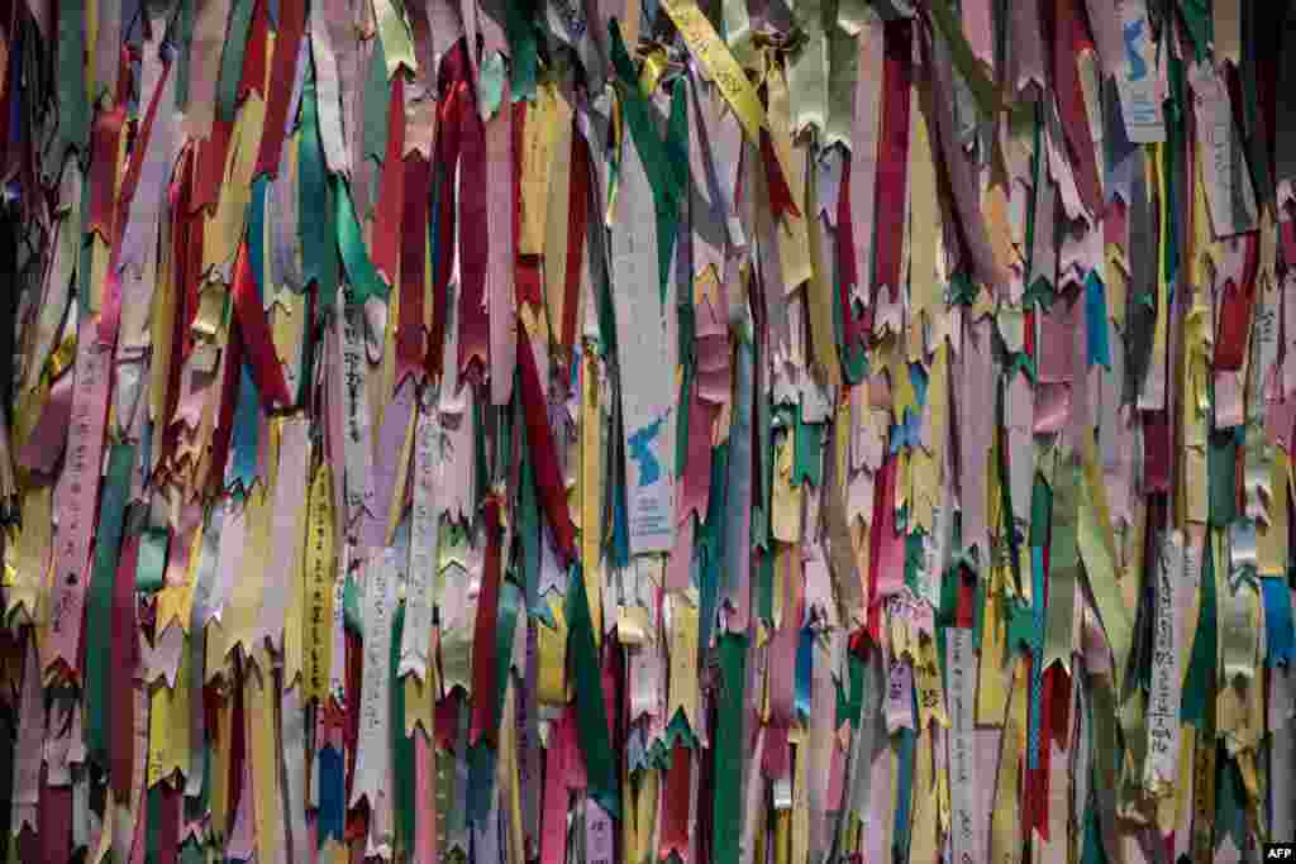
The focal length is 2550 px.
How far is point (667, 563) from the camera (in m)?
2.273
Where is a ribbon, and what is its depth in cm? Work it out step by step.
Position in the image: (77, 500)
Opposite edges: (62, 663), (89, 321)
Size in the image = √((89 − 62)² + (663 − 321)²) = 343 px
True size ≈ 30.0 cm
Distance = focal length × true size ÷ size in the image = 2550 × 30.0 ÷ 343 = 223.0 cm
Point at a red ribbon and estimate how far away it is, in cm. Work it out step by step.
Position in the image: (446, 196)
Opposite edges: (436, 375), (456, 43)
Size in the image = √((456 − 436)² + (375 − 43)²) = 333 px
True size ≈ 29.5 cm
Distance = focal length × true size ÷ size in the image = 2550 × 29.5 ÷ 333 = 225.9 cm
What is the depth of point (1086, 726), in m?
2.356
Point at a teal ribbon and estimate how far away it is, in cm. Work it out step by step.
Position in the image: (104, 600)
Opposite edges: (94, 760), (117, 444)
Size in the image = √((117 − 94)² + (760 − 444)²) = 317 px
True size ≈ 27.6 cm
Distance = focal length × true size ÷ size in the image = 2550 × 27.6 ÷ 317 = 222.0 cm
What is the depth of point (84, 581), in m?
2.218
